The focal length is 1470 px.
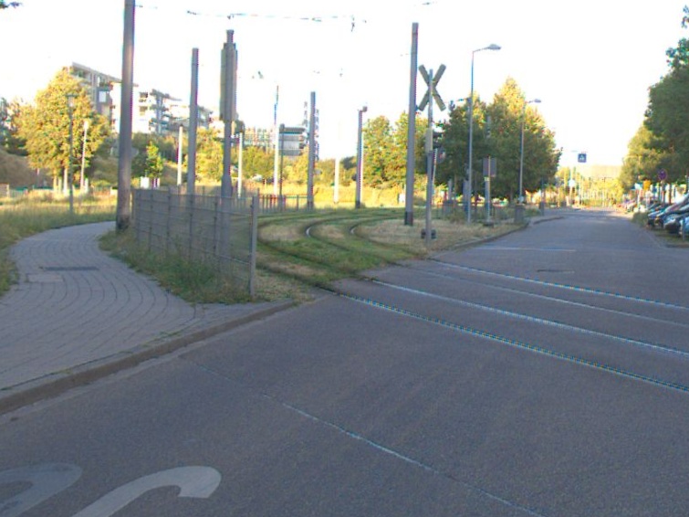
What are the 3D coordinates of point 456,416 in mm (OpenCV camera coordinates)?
(776, 1038, 10200)

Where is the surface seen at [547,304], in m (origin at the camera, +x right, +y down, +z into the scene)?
(2.80, 0.62, 20.30)

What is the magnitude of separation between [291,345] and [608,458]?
631 cm

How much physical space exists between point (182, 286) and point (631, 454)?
41.7 ft

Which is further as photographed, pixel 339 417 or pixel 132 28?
pixel 132 28

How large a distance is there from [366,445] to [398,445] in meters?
0.20

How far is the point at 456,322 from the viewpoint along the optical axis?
17713mm

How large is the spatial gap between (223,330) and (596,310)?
5660 mm

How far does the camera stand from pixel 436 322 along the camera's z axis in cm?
1752

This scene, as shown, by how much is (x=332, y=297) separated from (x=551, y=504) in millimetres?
13596

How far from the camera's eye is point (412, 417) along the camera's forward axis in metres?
10.2

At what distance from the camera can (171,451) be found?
29.4 feet

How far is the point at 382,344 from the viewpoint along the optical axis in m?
14.7

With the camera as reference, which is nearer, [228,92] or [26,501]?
[26,501]

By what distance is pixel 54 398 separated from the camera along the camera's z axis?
443 inches

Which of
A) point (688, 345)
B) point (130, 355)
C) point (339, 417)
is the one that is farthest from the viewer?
point (688, 345)

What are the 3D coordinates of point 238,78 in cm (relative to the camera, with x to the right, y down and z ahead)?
(-165, -269, 2333)

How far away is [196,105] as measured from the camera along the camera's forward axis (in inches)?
2288

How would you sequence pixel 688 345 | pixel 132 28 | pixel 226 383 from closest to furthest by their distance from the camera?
pixel 226 383, pixel 688 345, pixel 132 28

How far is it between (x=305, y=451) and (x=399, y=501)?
1511 mm

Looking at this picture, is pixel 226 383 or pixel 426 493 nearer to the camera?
pixel 426 493

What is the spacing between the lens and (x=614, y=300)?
21.4 m

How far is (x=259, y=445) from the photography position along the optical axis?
9212 mm
